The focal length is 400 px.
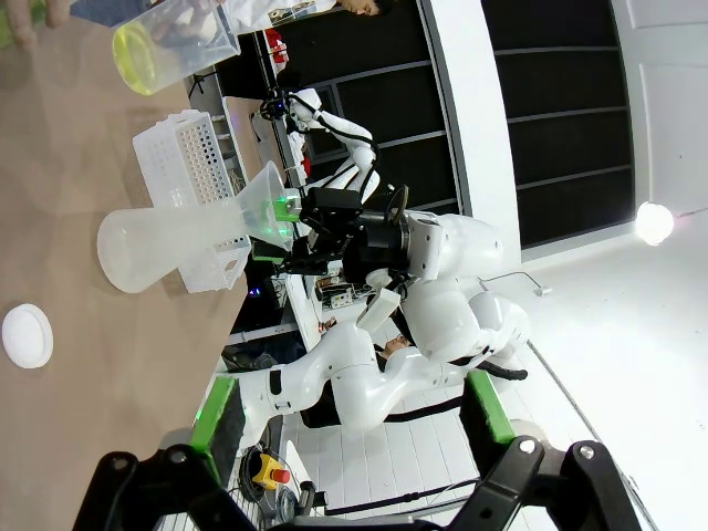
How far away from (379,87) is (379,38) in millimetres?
599

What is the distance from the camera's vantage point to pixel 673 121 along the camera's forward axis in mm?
3347

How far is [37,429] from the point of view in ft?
0.773

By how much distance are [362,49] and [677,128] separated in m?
3.849

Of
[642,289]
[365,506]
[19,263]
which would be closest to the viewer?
[19,263]

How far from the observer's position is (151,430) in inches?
16.00

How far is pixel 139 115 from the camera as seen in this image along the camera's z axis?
0.547 meters

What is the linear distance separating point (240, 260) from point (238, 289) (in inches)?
6.71

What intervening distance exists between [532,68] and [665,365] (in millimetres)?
3526

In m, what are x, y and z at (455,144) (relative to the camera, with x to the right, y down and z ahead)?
(1.220, -1.511, 4.455)

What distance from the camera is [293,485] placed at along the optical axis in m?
1.060

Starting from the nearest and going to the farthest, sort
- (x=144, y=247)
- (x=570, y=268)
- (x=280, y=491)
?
(x=144, y=247) < (x=280, y=491) < (x=570, y=268)

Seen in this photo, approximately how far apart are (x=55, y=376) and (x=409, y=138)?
15.306ft

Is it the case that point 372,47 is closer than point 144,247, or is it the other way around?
point 144,247

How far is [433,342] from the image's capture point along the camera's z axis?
57.9cm

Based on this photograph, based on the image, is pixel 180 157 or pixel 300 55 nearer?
pixel 180 157

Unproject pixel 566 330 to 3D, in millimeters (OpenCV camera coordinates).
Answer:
(2124, 570, 3534)

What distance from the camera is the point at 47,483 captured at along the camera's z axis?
8.75 inches

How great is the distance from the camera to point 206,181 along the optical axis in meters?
0.737

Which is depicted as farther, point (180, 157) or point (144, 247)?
point (180, 157)

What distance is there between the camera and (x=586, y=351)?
10.446 feet

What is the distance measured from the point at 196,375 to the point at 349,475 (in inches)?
106.77

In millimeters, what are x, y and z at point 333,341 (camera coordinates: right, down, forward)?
(-40, 153, 879)
